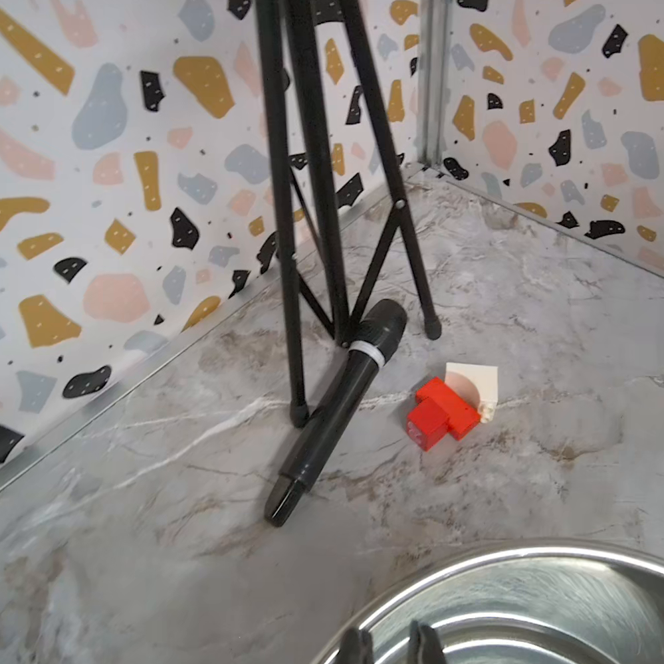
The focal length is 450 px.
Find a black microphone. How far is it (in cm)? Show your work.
Position in the image: (381, 330)
Opposite edges: (275, 525), (396, 302)
Apparent size = √((396 − 275)² + (525 − 302)²) = 254 px
True size ≈ 22.6 cm
Depth = focal length × true size / apparent size = 450 × 22.6 / 254 = 40.0 cm
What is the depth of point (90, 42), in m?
0.33
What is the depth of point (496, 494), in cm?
38.4
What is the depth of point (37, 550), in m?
0.37
